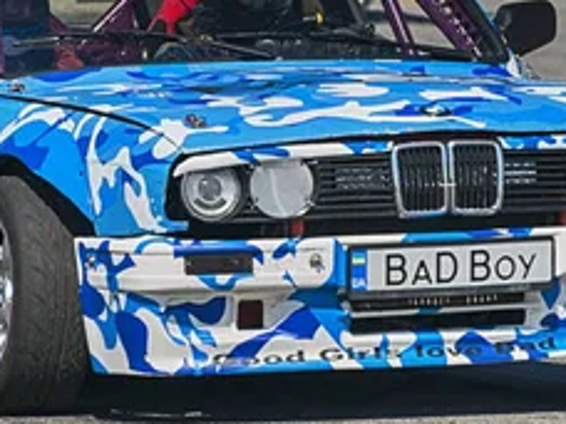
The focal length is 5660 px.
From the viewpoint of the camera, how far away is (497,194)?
14.6 m

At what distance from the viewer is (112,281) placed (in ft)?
47.0

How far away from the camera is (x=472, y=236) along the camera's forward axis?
572 inches

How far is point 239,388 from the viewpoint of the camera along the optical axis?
1612cm

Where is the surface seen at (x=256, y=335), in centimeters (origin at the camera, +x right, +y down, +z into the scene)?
(-7, 31, 1434)

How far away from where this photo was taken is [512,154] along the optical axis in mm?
14675

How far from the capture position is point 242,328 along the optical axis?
14.3 metres

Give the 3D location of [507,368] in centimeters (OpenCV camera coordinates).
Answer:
(67, 47, 1691)

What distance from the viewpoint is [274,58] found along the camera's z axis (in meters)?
16.2

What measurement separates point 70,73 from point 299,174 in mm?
1545

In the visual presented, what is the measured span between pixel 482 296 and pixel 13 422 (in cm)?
130

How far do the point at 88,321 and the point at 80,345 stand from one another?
11 cm

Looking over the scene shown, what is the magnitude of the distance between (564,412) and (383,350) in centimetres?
91

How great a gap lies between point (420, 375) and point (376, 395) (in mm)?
722

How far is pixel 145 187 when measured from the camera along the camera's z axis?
14.3 metres

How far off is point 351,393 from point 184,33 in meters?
1.21

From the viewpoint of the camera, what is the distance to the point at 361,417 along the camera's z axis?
15.1 meters

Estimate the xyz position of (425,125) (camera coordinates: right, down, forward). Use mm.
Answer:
(367, -223, 14557)
